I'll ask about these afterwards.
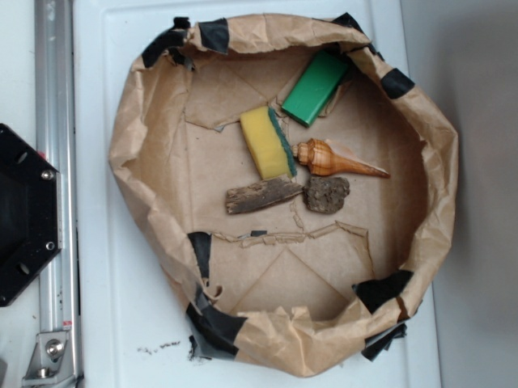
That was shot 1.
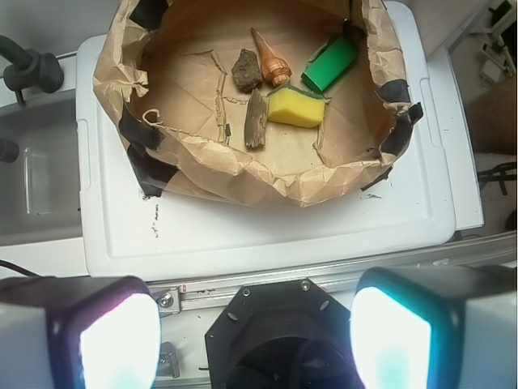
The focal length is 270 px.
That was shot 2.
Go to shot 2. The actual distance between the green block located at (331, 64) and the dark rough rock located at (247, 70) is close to 9.1 centimetres.
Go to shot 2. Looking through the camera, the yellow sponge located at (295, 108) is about 27.2 centimetres away.
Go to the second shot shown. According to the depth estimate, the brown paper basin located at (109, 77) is 20.2 centimetres from the camera.
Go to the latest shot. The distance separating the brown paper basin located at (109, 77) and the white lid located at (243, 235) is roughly 18.7 centimetres.
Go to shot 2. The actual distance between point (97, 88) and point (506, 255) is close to 45.8 centimetres.
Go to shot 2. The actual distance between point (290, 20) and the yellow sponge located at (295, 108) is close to 11.6 centimetres.
